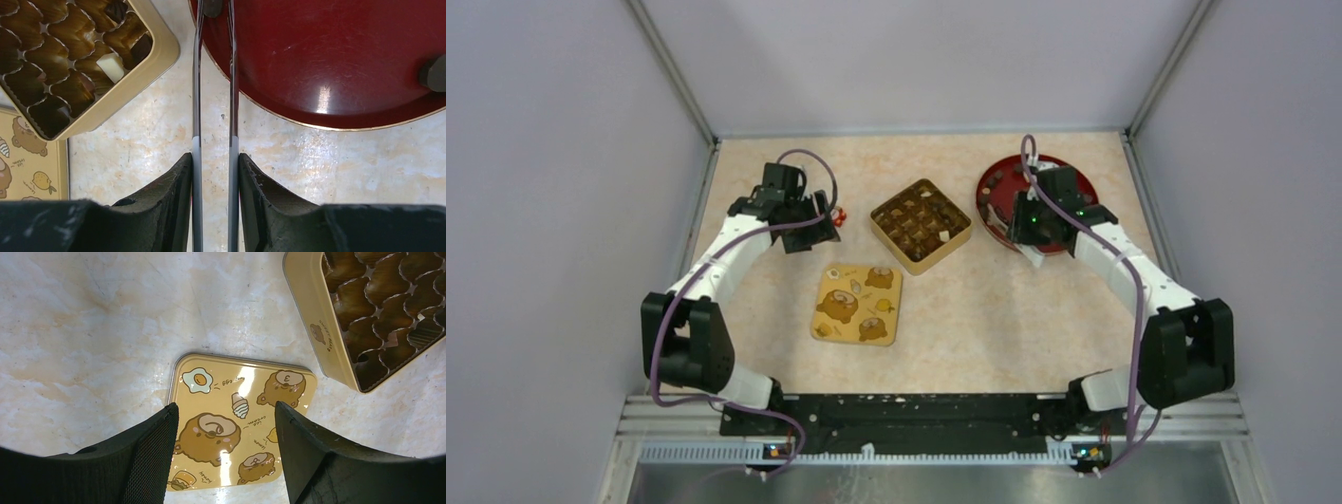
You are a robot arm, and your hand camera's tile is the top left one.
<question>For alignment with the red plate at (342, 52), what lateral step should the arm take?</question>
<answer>Right: 12.1 cm</answer>
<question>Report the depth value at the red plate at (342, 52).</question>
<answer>About 22.1 cm</answer>
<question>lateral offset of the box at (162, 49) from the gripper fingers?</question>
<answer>Left: 5.3 cm</answer>
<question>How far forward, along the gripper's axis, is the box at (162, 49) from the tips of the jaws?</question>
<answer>About 11.8 cm</answer>
